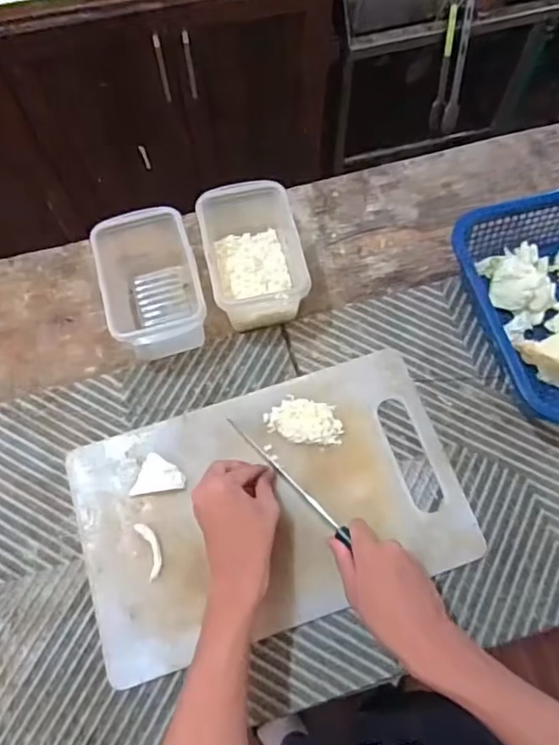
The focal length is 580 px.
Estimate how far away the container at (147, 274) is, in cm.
67.7
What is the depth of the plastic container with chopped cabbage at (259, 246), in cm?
68.5
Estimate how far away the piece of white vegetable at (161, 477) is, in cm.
62.8
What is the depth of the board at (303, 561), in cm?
61.7
